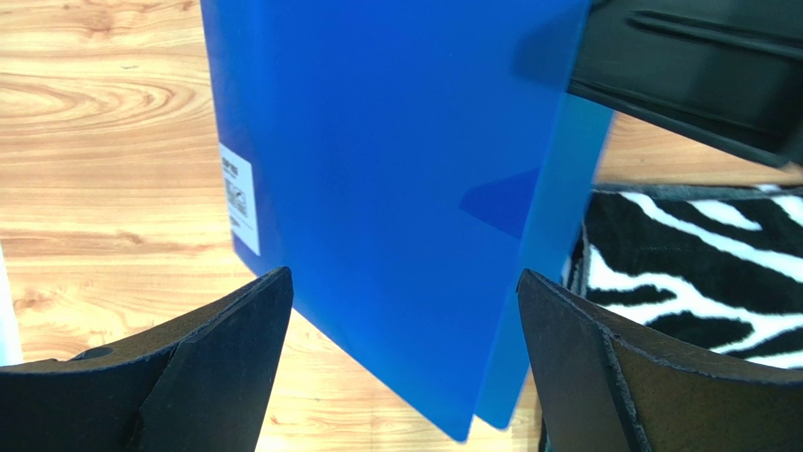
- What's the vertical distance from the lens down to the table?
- about 0.333 m
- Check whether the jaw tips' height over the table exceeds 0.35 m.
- no
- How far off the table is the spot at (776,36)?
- about 0.230 m
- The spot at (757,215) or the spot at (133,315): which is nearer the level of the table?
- the spot at (133,315)
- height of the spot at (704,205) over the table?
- about 0.026 m
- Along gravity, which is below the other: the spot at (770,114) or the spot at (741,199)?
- the spot at (741,199)
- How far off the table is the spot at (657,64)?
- about 0.215 m
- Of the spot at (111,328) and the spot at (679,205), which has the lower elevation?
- the spot at (111,328)
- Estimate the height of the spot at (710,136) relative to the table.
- about 0.227 m
